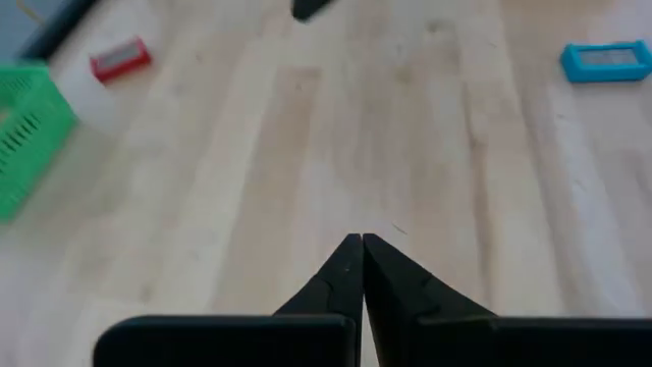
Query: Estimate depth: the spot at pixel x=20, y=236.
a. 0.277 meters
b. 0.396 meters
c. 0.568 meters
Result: a.
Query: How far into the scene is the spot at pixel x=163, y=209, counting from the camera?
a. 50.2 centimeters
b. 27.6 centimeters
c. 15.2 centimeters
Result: b.
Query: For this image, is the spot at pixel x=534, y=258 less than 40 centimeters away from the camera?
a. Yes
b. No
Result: a.
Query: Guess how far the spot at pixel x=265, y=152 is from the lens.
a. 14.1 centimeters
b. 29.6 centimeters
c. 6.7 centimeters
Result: b.
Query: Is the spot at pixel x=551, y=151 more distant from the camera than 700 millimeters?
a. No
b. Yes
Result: a.
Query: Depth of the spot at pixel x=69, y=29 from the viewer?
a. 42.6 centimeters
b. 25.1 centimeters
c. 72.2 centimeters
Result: a.
